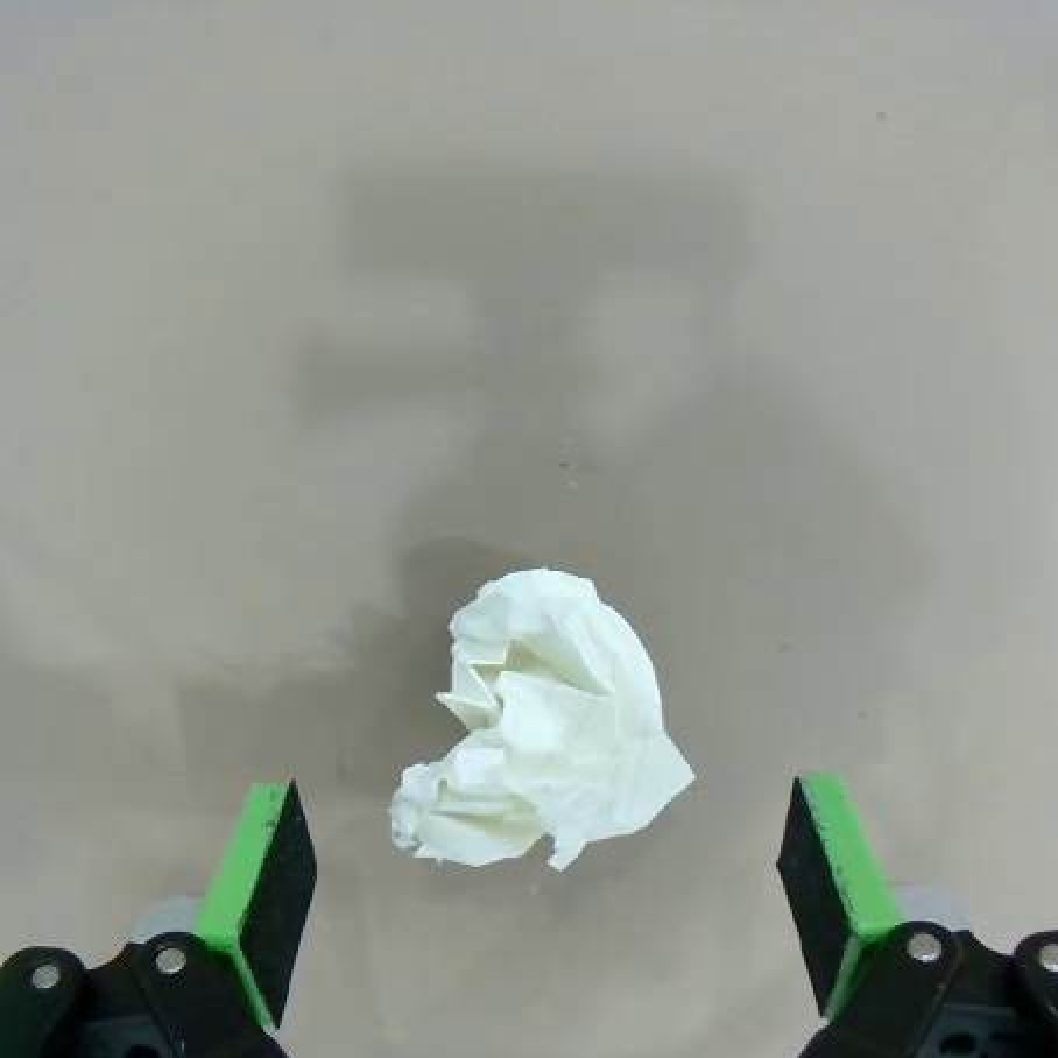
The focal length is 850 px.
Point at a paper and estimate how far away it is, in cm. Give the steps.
Location: (567, 756)
Edge pixels: (521, 853), (603, 605)
Size in the image = √((603 − 521)² + (853 − 605)²) = 261 px
Physical size ≈ 4.7 cm
Distance from the camera = focal length × physical size / size in the image = 850 × 4.7 / 261 = 15.3 cm
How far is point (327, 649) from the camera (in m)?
0.169
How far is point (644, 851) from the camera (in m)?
0.184
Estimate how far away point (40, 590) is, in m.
0.162
